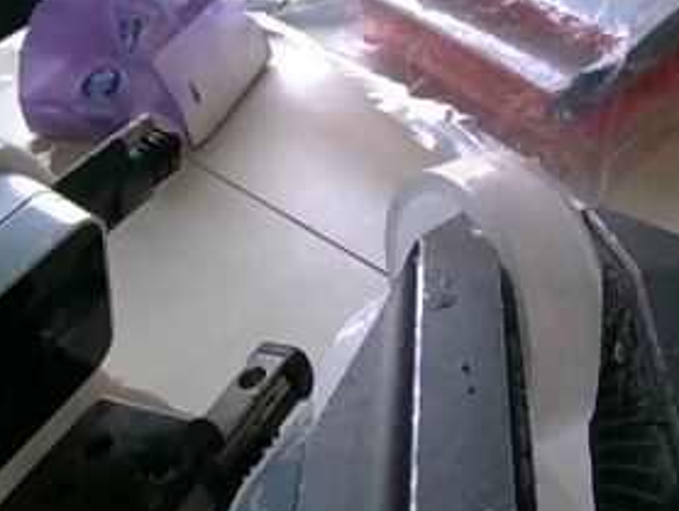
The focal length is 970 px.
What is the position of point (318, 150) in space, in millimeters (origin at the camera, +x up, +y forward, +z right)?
(56, 512, -10)

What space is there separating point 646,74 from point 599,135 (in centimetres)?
3.8

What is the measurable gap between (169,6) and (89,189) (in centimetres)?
33.2

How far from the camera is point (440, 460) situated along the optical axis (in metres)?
0.063

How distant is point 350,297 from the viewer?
1.400 ft

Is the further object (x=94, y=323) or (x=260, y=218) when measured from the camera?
(x=260, y=218)

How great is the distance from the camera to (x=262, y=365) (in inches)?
8.56

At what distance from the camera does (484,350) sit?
7.2cm

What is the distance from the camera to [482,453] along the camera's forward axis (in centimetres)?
6.4

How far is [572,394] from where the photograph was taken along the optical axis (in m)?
0.086

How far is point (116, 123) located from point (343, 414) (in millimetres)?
493

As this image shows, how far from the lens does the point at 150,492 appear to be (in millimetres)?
183

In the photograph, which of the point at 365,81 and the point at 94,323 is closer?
the point at 94,323

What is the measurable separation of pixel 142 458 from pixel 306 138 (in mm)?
352

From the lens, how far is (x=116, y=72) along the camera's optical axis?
540mm

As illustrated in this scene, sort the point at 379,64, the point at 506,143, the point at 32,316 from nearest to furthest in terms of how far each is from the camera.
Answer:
the point at 32,316
the point at 506,143
the point at 379,64

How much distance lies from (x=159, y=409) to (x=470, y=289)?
136 millimetres

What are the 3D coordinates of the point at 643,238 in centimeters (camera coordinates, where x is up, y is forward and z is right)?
(0.2, 8.5, 2.7)

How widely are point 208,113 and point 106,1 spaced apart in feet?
0.274

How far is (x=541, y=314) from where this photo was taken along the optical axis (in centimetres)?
8.4

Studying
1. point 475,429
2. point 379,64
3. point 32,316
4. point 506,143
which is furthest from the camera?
point 379,64

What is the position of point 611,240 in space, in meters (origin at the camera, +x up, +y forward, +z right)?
(0.001, 0.086, 0.025)

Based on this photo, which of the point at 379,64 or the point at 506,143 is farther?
the point at 379,64
